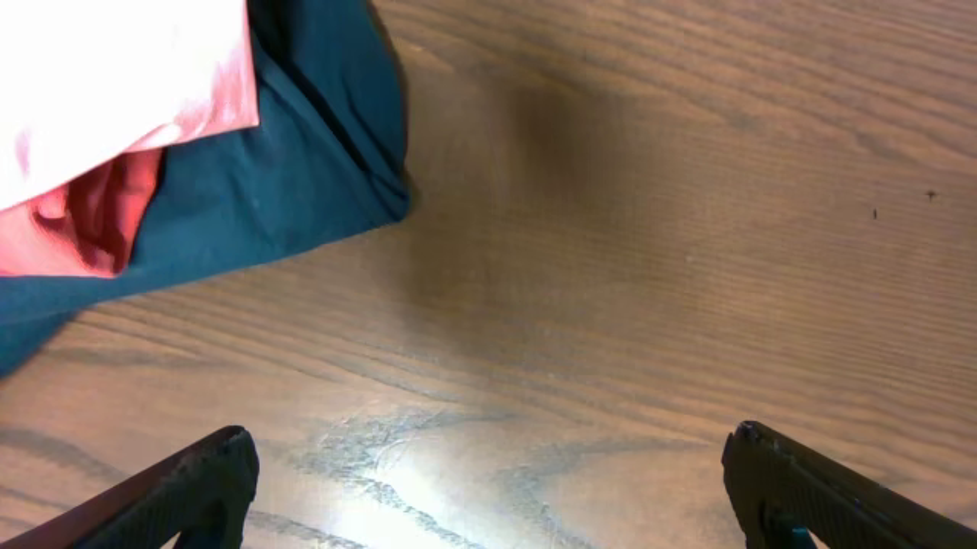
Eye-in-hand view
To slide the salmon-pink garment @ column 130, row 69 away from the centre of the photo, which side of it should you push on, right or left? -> Right
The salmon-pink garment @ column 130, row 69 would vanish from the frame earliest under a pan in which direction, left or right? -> Right
